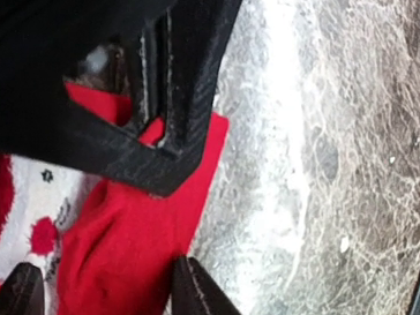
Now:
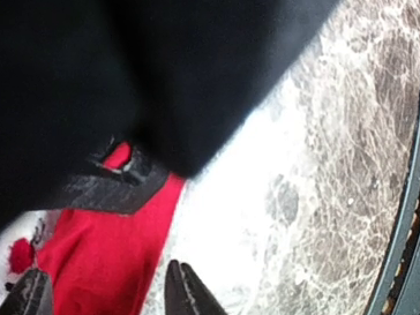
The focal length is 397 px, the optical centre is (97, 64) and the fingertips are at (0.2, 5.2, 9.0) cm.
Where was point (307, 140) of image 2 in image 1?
[342, 91]
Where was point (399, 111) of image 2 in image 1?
out of view
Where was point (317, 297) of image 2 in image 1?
[364, 268]
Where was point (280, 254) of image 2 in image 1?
[323, 217]
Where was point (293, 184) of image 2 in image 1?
[331, 138]
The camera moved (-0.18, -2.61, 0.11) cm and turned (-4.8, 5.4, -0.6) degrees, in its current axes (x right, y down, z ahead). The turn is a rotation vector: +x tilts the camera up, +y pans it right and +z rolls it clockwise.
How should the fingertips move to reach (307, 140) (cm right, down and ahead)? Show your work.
In image 1: (342, 91)
Lens distortion: significant, but it mostly cancels in the depth
Without the rotation = (342, 91) rotated by (4.8, -5.4, 0.6) degrees = (292, 59)
Parallax in y = 59 - 140 = -81 px
Pixels from centre = 59 - 64 = -5 px
Depth = (focal length * move down - pixels from centre * move ahead) / parallax = (397 * (-2.61) - (-5) * 0.11) / (-81) = (-1036.17 - (-0.55)) / (-81) = -1035.62 / (-81) = 12.8 cm
Right of the camera ≈ 7.6 cm
Down from the camera ≈ 2.7 cm
Offset = (right, down, depth) - fingertips = (7.6, 2.7, 12.8) - (0.2, 5.2, 9.0) = (7.4, -2.5, 3.8) cm
If I closed now, would that point be between the fingertips? no
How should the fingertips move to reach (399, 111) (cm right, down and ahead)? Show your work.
In image 1: out of view, so can't triangulate
Depth by eye ≈ 12.2 cm
Right of the camera ≈ 11.7 cm
Down from the camera ≈ 1.8 cm
Offset = (right, down, depth) - fingertips = (11.7, 1.8, 12.2) - (0.2, 5.2, 9.0) = (11.5, -3.4, 3.2) cm
If I closed now, would that point be between the fingertips? no
